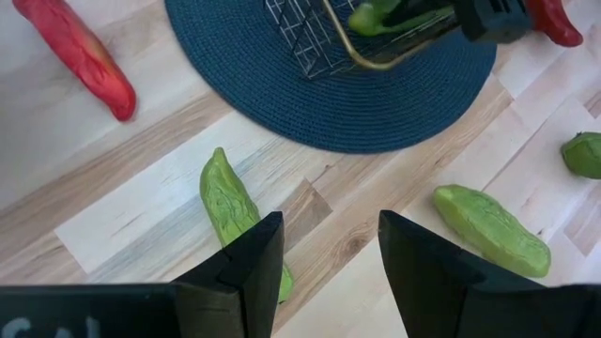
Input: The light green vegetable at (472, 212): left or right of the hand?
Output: I'd say right.
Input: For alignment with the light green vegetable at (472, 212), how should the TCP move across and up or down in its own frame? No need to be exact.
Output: It's 0.14 m to the right and 0.07 m down.
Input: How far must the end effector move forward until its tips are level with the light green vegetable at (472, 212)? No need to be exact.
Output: 0.15 m ahead.
